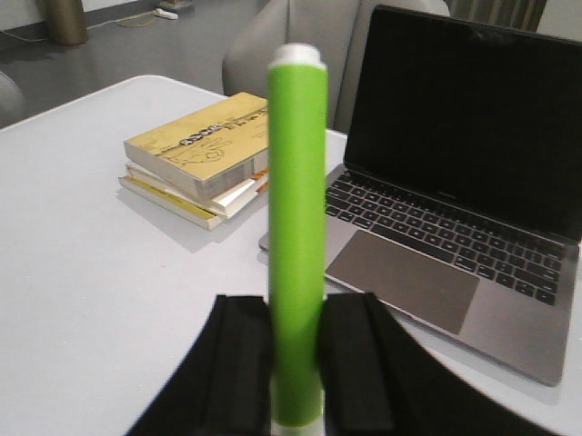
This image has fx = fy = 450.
The spot at pixel (82,131) is at a depth of 69.9 cm.
The camera is separated from the spot at pixel (176,398) by 7.5 cm.
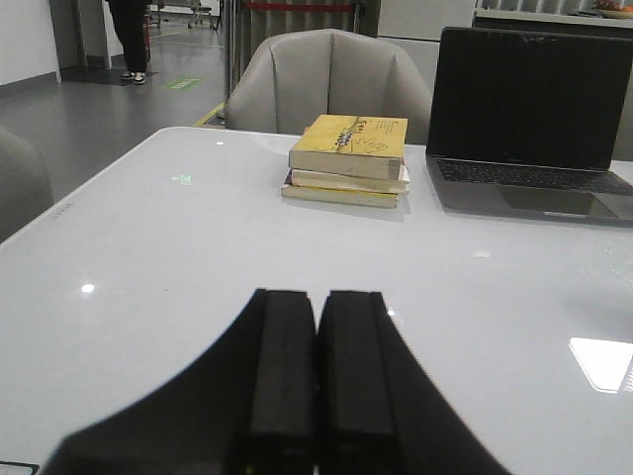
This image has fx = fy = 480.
The spot at pixel (179,256) is at a depth of 49.3 cm.
The camera is separated from the spot at pixel (294,63) by 114.4 cm.
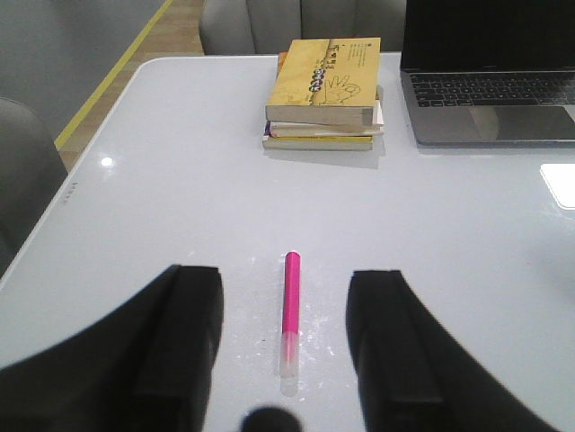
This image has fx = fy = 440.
The spot at pixel (409,355) is at a depth of 8.1 cm.
The camera is separated from the spot at pixel (358,404) by 36.3 cm.
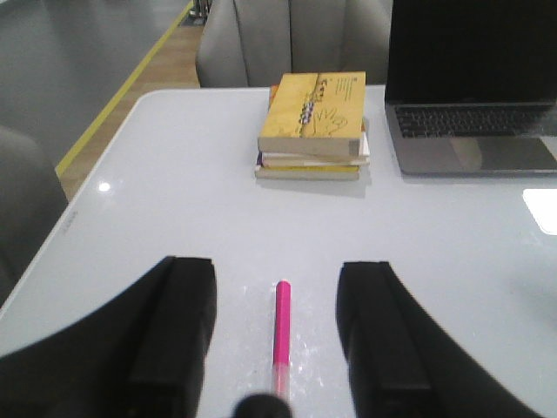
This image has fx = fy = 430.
The spot at pixel (510,189) is at a depth of 59.0 cm.
The camera is separated from the spot at pixel (426,393) by 6.9 cm.
